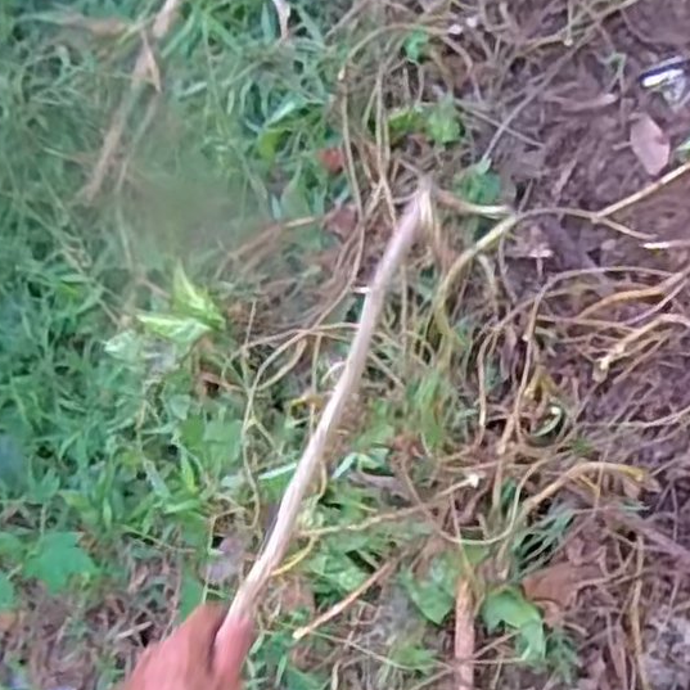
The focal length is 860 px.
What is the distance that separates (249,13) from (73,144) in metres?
0.314

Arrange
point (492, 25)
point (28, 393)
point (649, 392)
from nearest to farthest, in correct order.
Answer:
point (649, 392)
point (492, 25)
point (28, 393)

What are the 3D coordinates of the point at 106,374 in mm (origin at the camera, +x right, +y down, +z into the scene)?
(-323, 48, 1218)

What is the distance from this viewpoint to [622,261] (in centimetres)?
101.3

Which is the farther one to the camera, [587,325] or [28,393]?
[28,393]

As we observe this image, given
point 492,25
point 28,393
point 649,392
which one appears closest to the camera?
point 649,392

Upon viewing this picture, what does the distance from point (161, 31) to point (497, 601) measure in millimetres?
810

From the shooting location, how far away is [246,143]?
108.4 centimetres

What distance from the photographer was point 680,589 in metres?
0.937

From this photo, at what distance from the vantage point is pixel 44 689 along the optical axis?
127.5 centimetres

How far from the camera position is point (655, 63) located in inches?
39.74

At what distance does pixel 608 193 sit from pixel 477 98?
0.210 metres

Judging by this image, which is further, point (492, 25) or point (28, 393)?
point (28, 393)

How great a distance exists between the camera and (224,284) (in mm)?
1005

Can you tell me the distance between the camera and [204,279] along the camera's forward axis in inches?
39.62

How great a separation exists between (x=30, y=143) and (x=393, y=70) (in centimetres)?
52.4

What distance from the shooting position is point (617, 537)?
0.930 meters

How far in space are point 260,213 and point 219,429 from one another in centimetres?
26.9

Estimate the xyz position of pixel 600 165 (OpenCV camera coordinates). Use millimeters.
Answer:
(303, -204, 1041)

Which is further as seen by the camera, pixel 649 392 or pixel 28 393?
pixel 28 393

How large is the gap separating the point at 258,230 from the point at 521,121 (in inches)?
13.62

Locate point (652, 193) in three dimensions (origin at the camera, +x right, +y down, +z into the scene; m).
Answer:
(0.351, -0.167, 0.999)

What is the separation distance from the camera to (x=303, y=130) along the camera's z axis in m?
1.095
